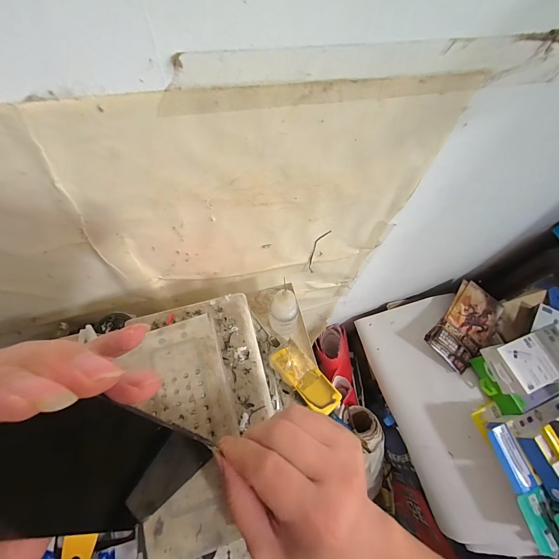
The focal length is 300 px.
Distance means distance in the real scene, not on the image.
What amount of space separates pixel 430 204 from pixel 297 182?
513 millimetres

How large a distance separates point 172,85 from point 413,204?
0.663m

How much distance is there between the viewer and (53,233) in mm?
314

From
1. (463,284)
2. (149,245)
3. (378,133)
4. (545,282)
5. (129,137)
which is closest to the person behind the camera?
(129,137)

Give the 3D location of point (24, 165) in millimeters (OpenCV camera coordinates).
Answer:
(-208, -93, 241)

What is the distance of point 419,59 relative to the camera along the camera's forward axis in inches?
9.85

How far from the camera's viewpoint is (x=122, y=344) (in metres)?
0.155

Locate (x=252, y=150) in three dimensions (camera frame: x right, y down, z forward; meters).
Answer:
(-0.026, -0.125, 0.286)

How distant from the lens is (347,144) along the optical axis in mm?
308

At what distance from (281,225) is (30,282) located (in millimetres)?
329

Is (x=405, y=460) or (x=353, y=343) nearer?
(x=405, y=460)

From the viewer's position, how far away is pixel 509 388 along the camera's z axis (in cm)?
65.8

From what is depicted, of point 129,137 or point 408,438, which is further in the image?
point 408,438

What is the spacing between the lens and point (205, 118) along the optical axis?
24.7cm

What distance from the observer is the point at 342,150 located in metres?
0.313

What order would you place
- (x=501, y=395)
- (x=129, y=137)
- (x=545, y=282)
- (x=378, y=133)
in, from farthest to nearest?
(x=545, y=282)
(x=501, y=395)
(x=378, y=133)
(x=129, y=137)

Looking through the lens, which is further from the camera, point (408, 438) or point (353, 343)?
point (353, 343)

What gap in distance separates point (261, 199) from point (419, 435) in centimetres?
77.3

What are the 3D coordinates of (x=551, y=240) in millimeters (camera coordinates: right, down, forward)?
(590, -86, 641)

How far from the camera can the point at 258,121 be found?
0.262 m

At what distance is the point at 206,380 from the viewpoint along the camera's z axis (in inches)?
9.83

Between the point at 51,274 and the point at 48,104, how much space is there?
236 millimetres

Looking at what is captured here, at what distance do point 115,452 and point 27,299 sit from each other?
0.237m
